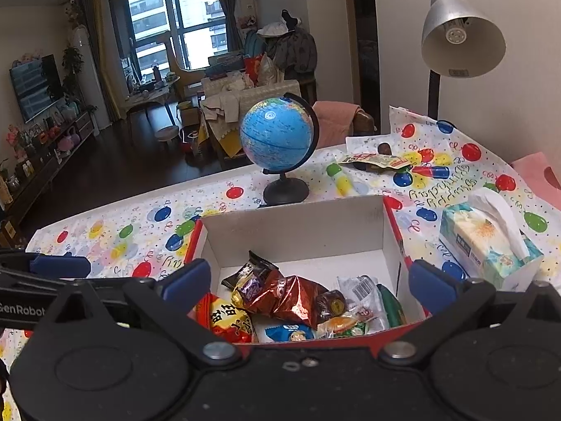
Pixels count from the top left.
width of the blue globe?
132 millimeters.

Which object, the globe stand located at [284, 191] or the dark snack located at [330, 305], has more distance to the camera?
The globe stand.

